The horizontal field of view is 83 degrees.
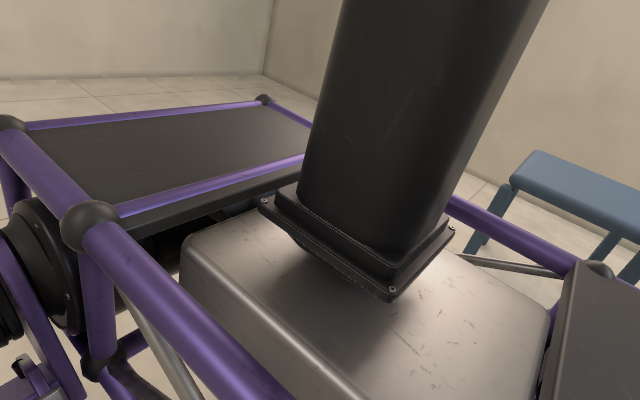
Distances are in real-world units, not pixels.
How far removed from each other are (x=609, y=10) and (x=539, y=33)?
0.261 m

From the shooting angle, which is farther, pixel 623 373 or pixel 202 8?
pixel 202 8

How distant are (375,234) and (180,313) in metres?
0.121

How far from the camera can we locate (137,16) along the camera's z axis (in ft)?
6.363

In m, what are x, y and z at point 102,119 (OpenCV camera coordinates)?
(-0.211, -0.078, 0.350)

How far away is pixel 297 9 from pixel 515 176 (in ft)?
6.857

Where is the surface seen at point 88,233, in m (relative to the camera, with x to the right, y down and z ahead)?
(-0.141, 0.020, 0.219)

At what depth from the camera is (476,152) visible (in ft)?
6.686

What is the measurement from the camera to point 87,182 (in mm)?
265

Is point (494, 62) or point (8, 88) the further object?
point (8, 88)

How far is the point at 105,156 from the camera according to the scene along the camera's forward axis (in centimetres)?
30.0

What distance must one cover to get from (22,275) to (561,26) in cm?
210.9

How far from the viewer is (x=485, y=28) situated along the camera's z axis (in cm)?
16.7

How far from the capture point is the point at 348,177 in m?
0.226

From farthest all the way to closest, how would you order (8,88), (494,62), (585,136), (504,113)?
(504,113) → (585,136) → (8,88) → (494,62)

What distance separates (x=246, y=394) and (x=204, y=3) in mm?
2498

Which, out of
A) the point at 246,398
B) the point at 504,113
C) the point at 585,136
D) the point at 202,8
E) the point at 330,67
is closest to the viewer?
the point at 246,398

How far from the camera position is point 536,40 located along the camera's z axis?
5.680 feet

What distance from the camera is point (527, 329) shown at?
0.285 meters

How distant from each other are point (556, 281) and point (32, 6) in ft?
8.029

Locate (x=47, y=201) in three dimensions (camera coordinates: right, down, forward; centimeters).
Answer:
(-18.3, 0.1, 24.2)

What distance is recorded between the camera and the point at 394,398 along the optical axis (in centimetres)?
20.7

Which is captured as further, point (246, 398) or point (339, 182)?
point (339, 182)
